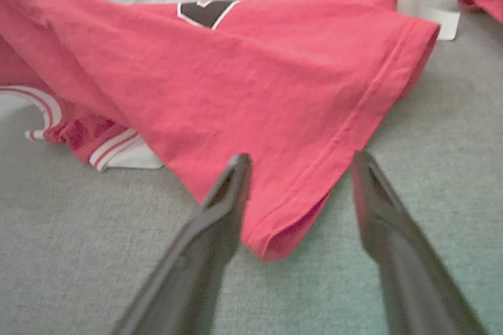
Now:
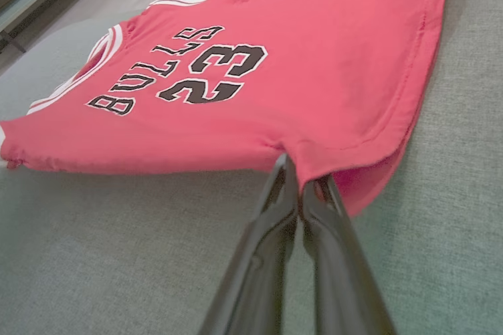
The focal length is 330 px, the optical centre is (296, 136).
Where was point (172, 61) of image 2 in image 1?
hidden
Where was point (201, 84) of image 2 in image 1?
hidden
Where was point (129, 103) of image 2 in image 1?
hidden
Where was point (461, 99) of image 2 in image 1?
hidden
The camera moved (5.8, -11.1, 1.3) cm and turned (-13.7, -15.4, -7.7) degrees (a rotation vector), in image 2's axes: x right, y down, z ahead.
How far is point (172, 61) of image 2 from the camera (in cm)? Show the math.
In image 1: hidden, so can't triangulate
Depth: about 33.3 cm
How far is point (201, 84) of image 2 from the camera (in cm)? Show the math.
In image 1: hidden, so can't triangulate
Depth: about 28.5 cm
